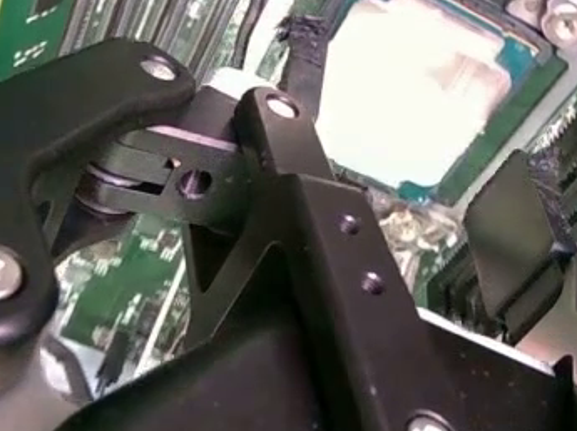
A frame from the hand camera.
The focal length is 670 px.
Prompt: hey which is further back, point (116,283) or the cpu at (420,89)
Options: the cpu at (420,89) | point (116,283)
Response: point (116,283)

